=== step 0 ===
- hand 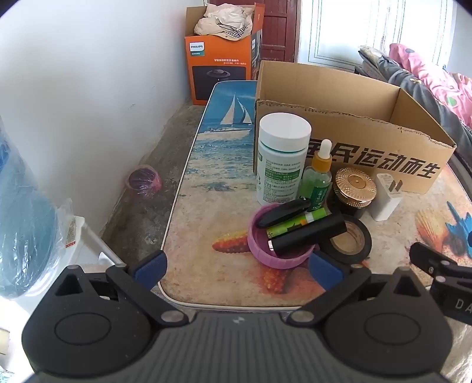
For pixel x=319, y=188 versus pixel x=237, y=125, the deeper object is pixel x=237, y=125.
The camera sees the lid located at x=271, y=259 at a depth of 20.2 cm.
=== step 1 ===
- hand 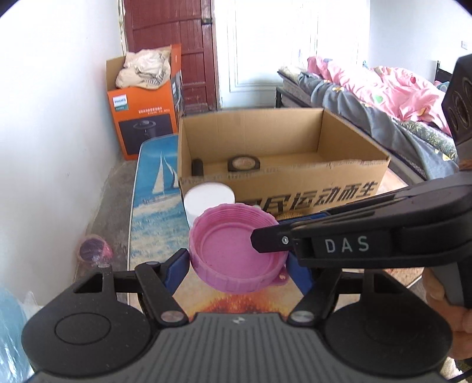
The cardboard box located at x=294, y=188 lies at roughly 26.8 cm from the camera.
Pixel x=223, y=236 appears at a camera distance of 15.8 cm.
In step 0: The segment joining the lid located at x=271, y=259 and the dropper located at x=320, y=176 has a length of 9.9 cm.
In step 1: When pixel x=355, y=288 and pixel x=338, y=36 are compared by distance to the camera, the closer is pixel x=355, y=288.
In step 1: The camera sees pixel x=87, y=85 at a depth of 91.6 cm.
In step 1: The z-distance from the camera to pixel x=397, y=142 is 47.5 cm.
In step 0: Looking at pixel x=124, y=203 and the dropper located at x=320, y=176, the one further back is pixel x=124, y=203.
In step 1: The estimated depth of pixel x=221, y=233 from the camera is 15.9 cm.
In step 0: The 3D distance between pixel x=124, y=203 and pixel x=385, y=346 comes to 102.0 cm.
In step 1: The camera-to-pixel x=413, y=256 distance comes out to 5.1 cm.
